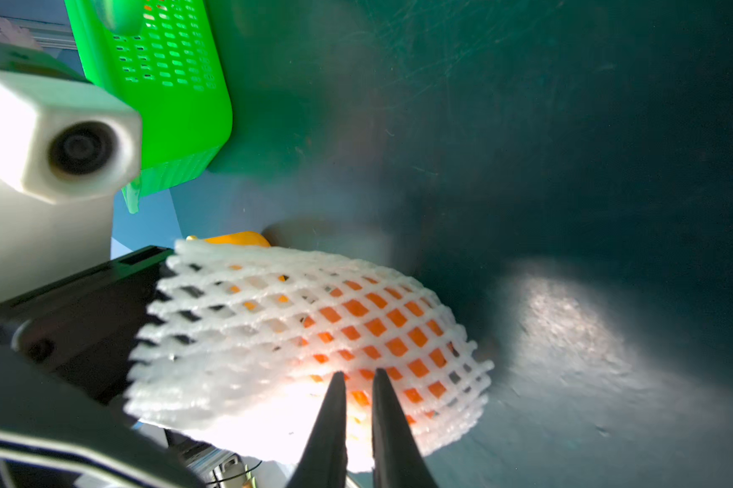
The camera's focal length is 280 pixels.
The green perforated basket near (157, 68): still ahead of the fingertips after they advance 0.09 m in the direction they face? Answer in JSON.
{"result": true}
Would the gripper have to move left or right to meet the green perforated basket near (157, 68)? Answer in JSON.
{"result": "left"}
